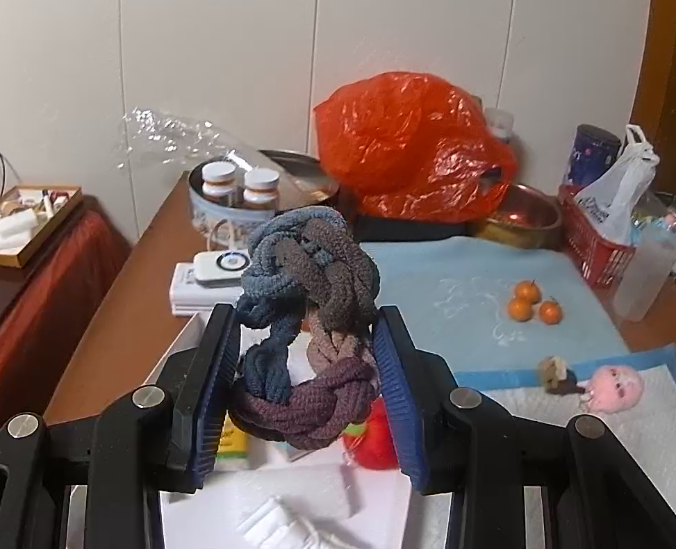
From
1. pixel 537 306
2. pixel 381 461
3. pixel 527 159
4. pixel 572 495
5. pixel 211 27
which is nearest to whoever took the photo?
pixel 572 495

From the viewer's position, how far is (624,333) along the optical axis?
21.60 inches

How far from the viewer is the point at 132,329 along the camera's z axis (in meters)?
0.47

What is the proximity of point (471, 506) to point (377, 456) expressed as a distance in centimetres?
30.4

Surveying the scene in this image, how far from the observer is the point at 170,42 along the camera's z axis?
27.21 inches

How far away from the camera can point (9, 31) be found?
2.020 ft

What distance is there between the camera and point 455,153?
2.031ft

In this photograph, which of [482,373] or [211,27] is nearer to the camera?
[482,373]

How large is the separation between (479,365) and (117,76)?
83.3 cm

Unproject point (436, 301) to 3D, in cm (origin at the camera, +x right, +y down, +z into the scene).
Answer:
(13.7, 4.0, 58.6)

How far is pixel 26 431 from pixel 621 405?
539 millimetres

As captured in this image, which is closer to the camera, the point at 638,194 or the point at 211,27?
the point at 638,194

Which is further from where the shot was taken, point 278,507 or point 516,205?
point 516,205

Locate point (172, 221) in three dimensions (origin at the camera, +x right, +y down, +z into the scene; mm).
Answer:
(-281, -86, 686)

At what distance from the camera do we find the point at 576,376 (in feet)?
1.56

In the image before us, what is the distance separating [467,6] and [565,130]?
37.0cm

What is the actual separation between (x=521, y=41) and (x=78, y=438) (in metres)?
0.93

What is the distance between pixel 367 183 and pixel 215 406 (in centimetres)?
59.6

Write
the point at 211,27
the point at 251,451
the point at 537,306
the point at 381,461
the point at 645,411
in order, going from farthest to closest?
the point at 211,27
the point at 537,306
the point at 645,411
the point at 251,451
the point at 381,461

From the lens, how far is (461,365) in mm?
491

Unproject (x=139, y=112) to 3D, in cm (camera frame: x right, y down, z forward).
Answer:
(-37.3, -29.7, 70.1)

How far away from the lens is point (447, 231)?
2.168 feet

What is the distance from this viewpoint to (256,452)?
37.2 centimetres
